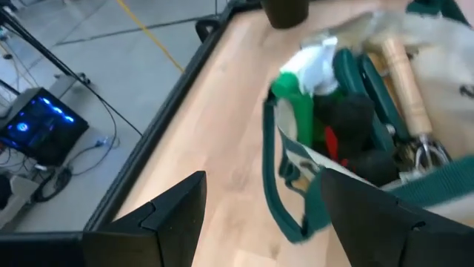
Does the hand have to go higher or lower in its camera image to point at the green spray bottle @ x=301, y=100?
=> up
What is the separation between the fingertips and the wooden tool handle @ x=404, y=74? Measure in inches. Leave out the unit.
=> 6.7
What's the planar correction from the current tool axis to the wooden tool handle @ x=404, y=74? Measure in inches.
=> 5.0 right and 1.4 up
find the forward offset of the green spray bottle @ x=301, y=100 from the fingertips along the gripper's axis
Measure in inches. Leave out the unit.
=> 3.3
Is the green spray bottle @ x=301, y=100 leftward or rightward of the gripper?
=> right
